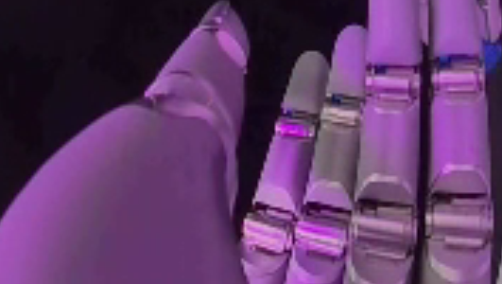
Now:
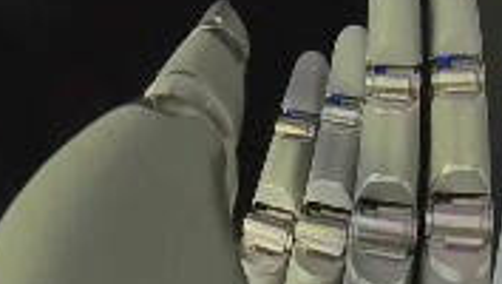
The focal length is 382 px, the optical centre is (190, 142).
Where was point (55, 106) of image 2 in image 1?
[67, 102]
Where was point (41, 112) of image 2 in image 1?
[53, 108]
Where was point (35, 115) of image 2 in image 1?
[48, 111]
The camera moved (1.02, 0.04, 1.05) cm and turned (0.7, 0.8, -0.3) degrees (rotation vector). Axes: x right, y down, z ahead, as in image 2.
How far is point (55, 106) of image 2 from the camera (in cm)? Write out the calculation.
Same point in image 1: (67, 102)
Lens distortion: too large to triangulate
Estimated depth ≈ 64.8 cm
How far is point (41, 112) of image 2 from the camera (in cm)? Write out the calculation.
Same point in image 1: (53, 108)
Lens distortion: too large to triangulate
Estimated depth ≈ 64.9 cm
